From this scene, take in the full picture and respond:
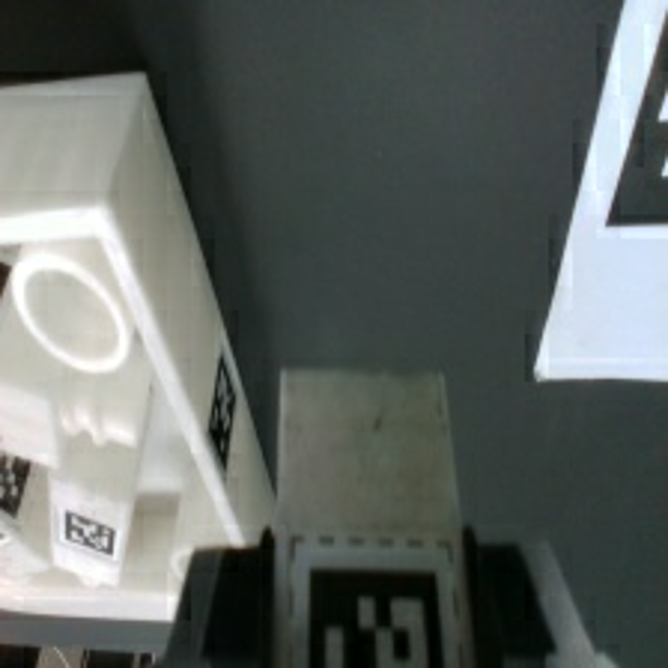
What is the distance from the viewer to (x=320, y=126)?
0.141 meters

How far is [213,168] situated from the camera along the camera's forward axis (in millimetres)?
152

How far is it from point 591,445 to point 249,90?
0.573 ft

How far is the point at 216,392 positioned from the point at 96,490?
5.1cm

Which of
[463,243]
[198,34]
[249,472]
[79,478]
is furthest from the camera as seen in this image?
[249,472]

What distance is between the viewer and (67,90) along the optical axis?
0.441ft

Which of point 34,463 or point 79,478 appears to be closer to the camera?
point 79,478

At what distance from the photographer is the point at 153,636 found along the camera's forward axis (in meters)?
0.388

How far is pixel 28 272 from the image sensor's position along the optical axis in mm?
131

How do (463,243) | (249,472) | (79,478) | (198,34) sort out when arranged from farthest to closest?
(249,472), (79,478), (463,243), (198,34)

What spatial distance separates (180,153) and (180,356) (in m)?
0.036

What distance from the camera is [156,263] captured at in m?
0.138

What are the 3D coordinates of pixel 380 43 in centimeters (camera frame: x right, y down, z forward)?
(1.1, -4.3, 12.7)

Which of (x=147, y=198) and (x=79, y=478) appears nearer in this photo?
(x=147, y=198)

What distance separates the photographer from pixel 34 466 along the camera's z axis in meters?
0.225

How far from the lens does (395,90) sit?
0.134m

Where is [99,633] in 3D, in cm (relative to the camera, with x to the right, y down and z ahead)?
(-20.0, 14.4, 39.5)

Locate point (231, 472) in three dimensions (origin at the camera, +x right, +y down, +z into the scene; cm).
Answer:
(-4.5, 3.4, 19.6)

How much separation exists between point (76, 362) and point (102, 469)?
45mm

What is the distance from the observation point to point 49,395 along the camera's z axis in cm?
15.3

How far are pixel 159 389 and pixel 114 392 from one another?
0.123ft

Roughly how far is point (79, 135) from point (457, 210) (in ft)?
0.366
